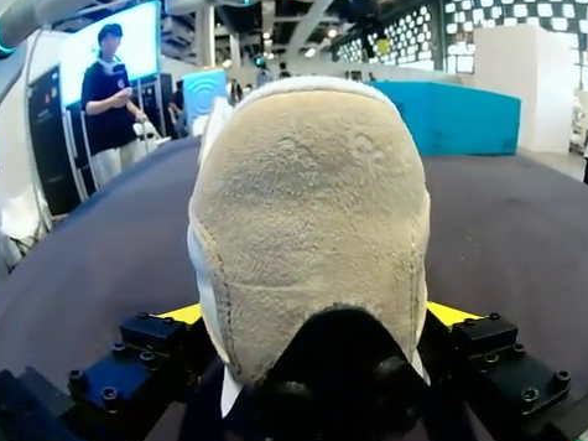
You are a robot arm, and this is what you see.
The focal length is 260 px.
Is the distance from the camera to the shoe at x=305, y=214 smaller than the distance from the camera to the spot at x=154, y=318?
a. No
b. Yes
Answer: b
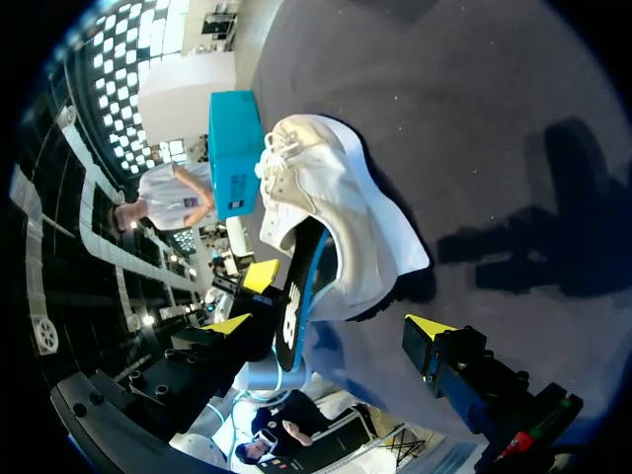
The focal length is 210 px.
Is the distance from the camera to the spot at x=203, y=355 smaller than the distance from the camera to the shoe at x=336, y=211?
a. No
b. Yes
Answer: b
